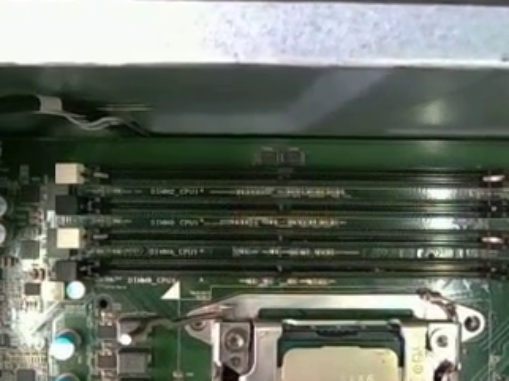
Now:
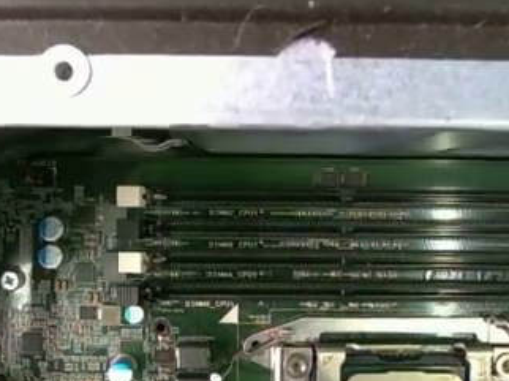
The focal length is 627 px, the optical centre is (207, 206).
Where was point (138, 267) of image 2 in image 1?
[76, 243]
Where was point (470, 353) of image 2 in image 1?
[405, 328]
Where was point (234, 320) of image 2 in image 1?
[176, 296]
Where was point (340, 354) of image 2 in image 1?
[277, 329]
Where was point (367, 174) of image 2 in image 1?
[305, 154]
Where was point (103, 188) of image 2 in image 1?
[48, 168]
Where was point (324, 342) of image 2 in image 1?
[263, 317]
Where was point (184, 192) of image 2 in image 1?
[125, 170]
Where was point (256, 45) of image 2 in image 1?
out of view
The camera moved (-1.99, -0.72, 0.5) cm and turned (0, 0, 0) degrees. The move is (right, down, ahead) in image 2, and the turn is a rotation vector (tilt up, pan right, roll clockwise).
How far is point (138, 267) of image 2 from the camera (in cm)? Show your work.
Same point in image 1: (76, 243)
Lens distortion: small
Without the rotation = (76, 243) rotated by (0, 0, 0) degrees = (76, 243)
Disparity in x = 76 - 138 = -62 px
Pixels from centre = 76 - 207 = -131 px
Depth = (focal length * move right - pixels from centre * move ahead) / disparity = (627 * (-1.99) - (-131) * 0.5) / (-62) = (-1247.73 - (-65.5)) / (-62) = -1182.23 / (-62) = 19.1 cm
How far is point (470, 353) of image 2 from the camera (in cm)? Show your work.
Same point in image 1: (405, 328)
Lens distortion: small
Without the rotation = (405, 328) rotated by (0, 0, 0) degrees = (405, 328)
Disparity in x = 405 - 470 = -65 px
Pixels from centre = 405 - 207 = 198 px
Depth = (focal length * move right - pixels from centre * move ahead) / disparity = (627 * (-1.99) - 198 * 0.5) / (-65) = (-1247.73 - 99) / (-65) = -1346.73 / (-65) = 20.7 cm
